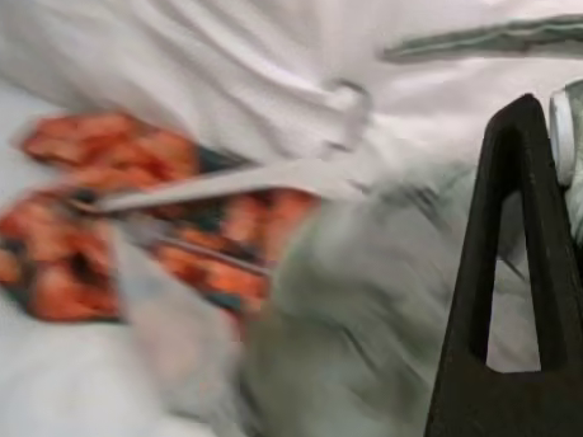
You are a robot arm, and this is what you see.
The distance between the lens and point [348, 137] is 0.921 m.
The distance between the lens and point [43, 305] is 0.906 m.
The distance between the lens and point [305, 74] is 0.923 m.
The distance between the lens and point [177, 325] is 0.858 m.
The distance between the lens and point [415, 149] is 0.890 m.
